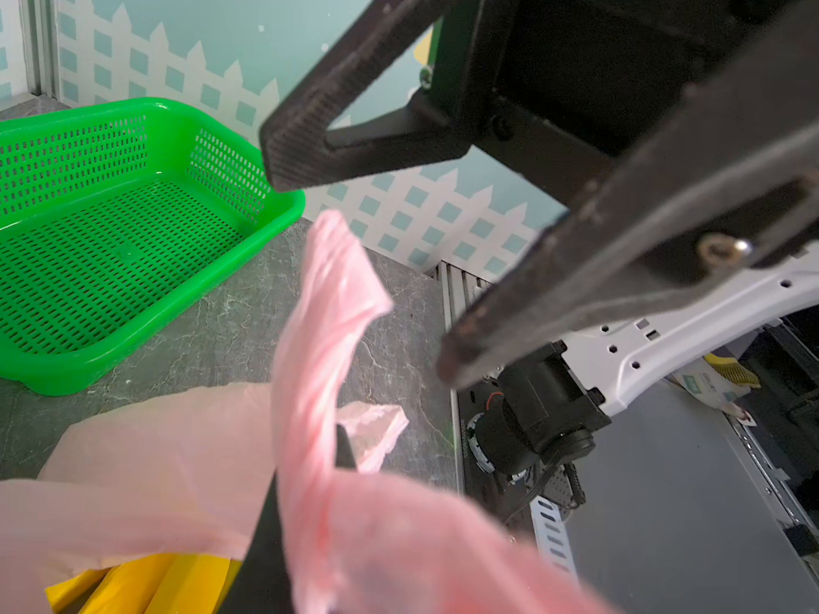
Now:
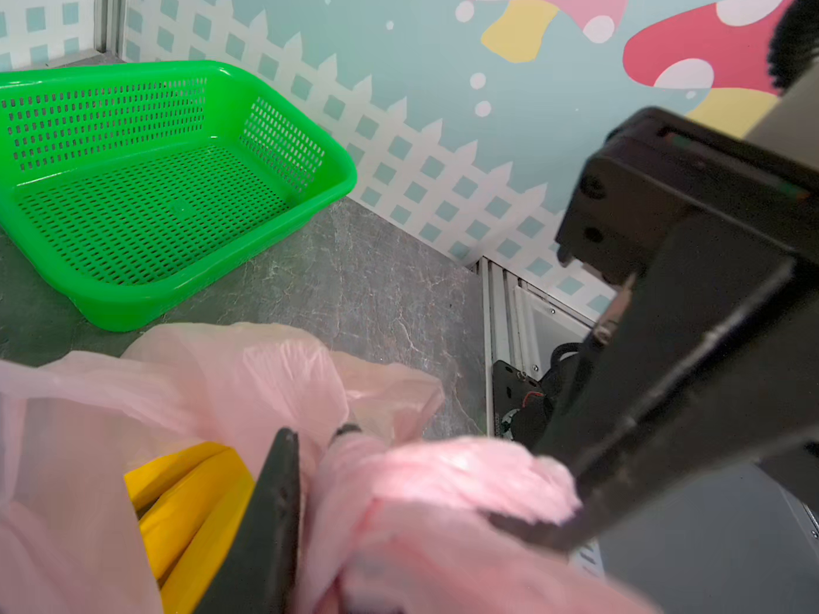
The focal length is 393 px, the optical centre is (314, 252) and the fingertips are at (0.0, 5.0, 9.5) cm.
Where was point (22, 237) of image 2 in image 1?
out of view
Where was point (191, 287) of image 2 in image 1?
[141, 337]
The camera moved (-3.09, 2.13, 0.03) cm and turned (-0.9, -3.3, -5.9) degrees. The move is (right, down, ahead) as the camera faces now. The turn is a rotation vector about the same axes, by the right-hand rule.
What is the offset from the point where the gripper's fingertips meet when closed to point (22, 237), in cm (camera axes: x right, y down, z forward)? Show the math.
Match in image 1: out of view, so can't triangulate
Depth: about 26.7 cm
Right of the camera = (x - centre x) * depth / focal length = (22 - 314) * 26.7 / 393 = -19.8 cm
Down from the camera = (y - centre y) * depth / focal length = (237 - 252) * 26.7 / 393 = -1.0 cm
From the fingertips = (right, down, depth) - fingertips = (-19.8, -1.0, 26.7) - (0.0, 5.0, 9.5) = (-19.8, -6.0, 17.2) cm
Between the fingers? no
